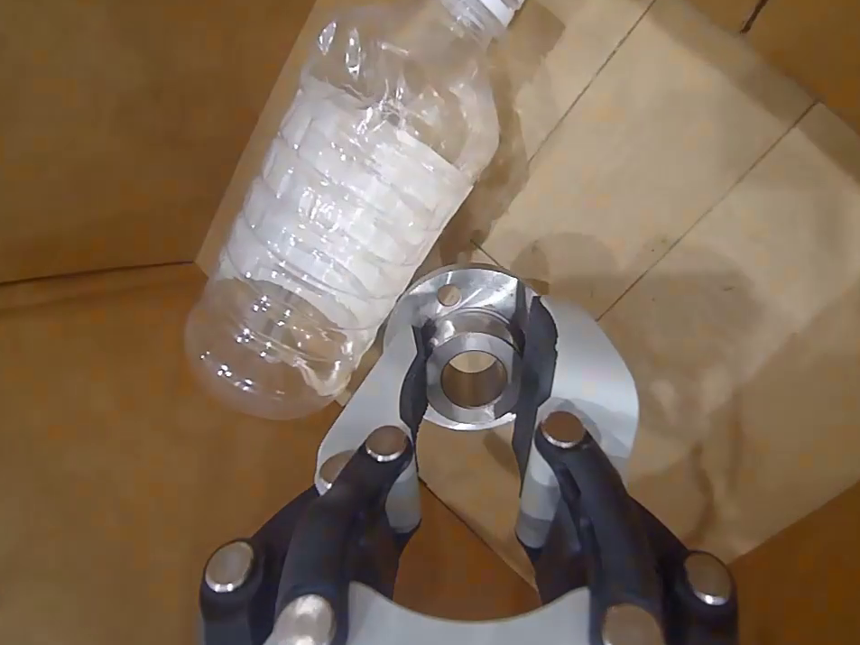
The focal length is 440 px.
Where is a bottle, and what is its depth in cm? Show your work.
Location: (351, 174)
Endpoints: (282, 120), (463, 202)
Apparent span = √((463 - 282)² + (202 - 120)²) = 199 px
Actual span ≈ 6.7 cm
Distance from the camera = focal length × actual span / apparent span = 440 × 6.7 / 199 = 14.8 cm
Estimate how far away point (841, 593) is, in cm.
13.0
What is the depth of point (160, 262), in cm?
20.6
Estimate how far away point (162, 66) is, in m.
0.143
